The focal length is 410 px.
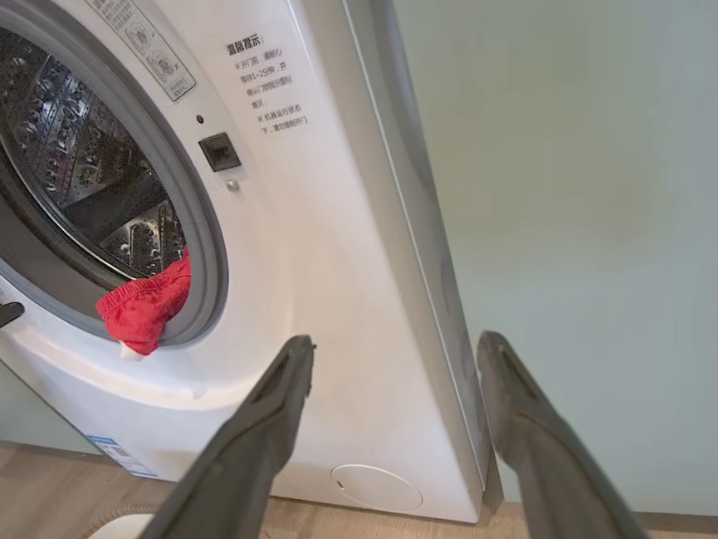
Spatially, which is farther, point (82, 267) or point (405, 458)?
point (82, 267)

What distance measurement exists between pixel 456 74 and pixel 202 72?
0.148m

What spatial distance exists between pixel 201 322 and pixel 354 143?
10.03 inches

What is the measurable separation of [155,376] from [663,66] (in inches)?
20.94

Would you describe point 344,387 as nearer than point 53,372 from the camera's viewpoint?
Yes

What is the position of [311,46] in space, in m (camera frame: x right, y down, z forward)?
(-0.023, -0.108, 0.201)

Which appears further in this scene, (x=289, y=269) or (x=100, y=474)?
(x=100, y=474)

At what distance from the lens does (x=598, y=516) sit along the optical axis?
0.186ft

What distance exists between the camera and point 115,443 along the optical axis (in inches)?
24.85

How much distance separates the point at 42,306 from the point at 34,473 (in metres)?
0.686

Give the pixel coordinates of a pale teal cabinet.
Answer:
[691,229]

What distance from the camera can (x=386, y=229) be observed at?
0.253m

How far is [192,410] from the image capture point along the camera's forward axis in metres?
0.475

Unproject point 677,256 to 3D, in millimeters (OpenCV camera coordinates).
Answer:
(176, -7, 209)

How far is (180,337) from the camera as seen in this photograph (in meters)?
0.424

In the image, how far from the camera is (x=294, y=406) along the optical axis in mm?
84

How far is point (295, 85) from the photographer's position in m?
0.214

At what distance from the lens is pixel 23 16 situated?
0.258 metres
